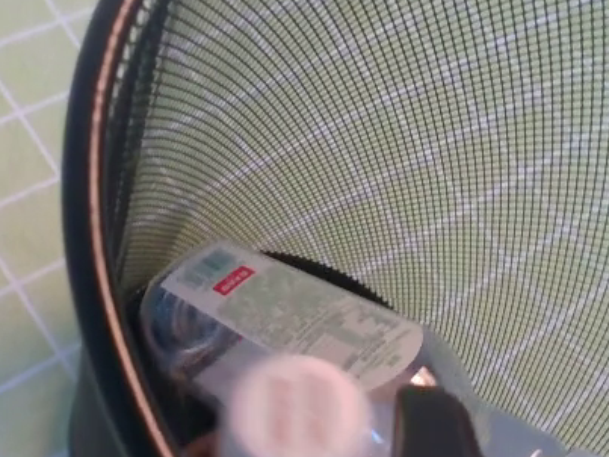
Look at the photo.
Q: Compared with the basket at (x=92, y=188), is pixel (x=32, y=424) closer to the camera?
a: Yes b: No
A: b
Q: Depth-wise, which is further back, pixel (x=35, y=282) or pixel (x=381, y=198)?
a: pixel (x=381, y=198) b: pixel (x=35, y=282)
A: a
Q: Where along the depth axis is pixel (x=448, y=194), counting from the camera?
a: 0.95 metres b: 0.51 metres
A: b
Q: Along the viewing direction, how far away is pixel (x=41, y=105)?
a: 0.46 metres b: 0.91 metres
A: a
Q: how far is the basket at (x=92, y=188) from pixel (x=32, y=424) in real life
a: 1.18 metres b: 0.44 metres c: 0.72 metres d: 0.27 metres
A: d
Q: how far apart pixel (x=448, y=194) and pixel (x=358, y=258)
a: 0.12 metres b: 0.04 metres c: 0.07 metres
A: c
